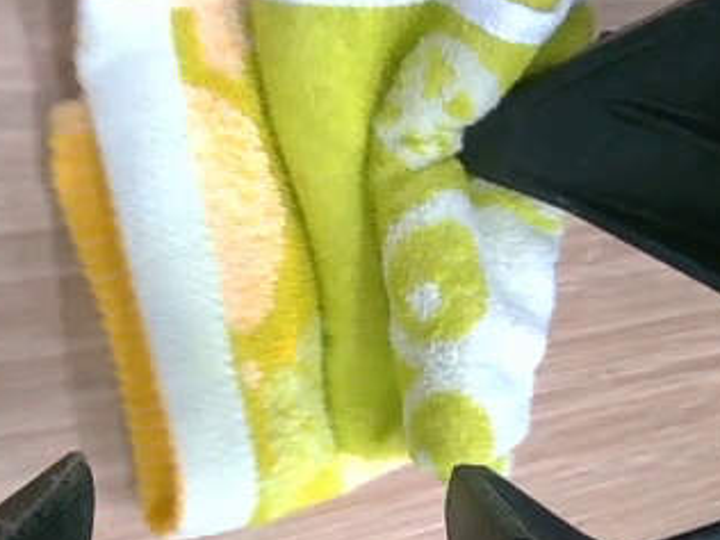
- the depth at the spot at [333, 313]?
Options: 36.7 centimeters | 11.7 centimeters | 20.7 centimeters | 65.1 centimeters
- 20.7 centimeters
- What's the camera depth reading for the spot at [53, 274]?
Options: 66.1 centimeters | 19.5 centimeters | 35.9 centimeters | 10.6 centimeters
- 19.5 centimeters
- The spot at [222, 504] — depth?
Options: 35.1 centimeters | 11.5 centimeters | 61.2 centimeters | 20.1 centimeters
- 20.1 centimeters
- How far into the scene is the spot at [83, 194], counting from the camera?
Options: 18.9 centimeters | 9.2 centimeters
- 18.9 centimeters
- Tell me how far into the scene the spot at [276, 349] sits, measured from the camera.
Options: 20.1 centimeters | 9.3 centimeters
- 20.1 centimeters
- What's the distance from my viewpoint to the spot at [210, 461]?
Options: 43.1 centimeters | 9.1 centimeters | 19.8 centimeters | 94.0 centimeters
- 19.8 centimeters
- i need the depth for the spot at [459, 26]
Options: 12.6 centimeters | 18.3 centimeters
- 18.3 centimeters
